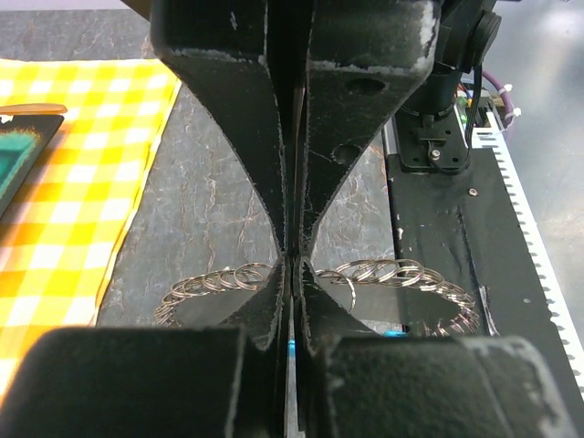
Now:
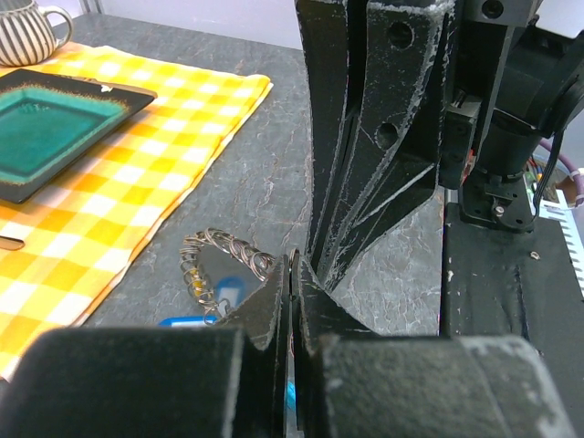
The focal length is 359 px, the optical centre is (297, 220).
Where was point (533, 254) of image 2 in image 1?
[471, 191]
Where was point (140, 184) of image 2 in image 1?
[82, 220]
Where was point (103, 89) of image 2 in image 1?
[3, 120]
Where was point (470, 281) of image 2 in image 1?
[419, 233]
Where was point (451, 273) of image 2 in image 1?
[400, 230]
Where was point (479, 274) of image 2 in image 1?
[426, 224]
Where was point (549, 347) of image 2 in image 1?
[494, 278]
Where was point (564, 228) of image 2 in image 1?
[497, 154]
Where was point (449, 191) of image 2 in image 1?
[387, 141]
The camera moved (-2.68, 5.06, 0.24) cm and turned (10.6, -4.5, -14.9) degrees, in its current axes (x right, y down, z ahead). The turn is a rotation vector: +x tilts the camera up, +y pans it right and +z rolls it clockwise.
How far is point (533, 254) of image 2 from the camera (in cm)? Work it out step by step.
In image 1: (471, 191)
Lens distortion: small
Corrected for the turn = (471, 191) rotated by (-10.6, 4.5, 14.9) degrees = (503, 309)
Shift in y = 309 − 254 = 55 px
Pixels from centre = 309 − 220 = 89 px
Depth = (focal length × move down − pixels from centre × move ahead) ÷ shift = (359 × 5.06 − 89 × 0.24) ÷ 55 = (1816.54 − 21.36) ÷ 55 = 1795.18 ÷ 55 = 32.6 cm
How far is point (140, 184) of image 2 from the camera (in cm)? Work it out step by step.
In image 1: (82, 220)
Lens distortion: small
Corrected for the turn = (82, 220) rotated by (-10.6, 4.5, 14.9) degrees = (116, 235)
Shift in y = 235 − 184 = 51 px
Pixels from centre = 235 − 220 = 15 px
Depth = (focal length × move down − pixels from centre × move ahead) ÷ shift = (359 × 5.06 − 15 × 0.24) ÷ 51 = (1816.54 − 3.6) ÷ 51 = 1812.94 ÷ 51 = 35.5 cm
